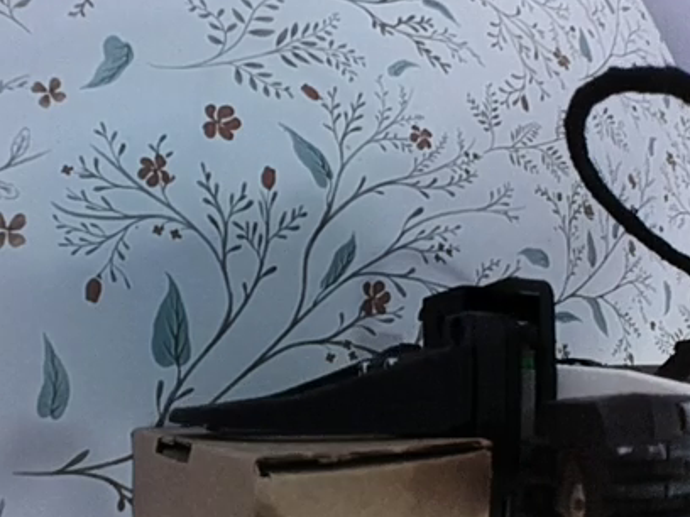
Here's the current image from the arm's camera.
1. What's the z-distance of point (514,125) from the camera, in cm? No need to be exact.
33 cm
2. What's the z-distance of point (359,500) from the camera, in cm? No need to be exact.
10 cm
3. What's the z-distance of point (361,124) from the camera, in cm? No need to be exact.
26 cm
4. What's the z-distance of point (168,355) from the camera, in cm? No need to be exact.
19 cm
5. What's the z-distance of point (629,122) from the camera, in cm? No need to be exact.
42 cm
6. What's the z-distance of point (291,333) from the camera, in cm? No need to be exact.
22 cm
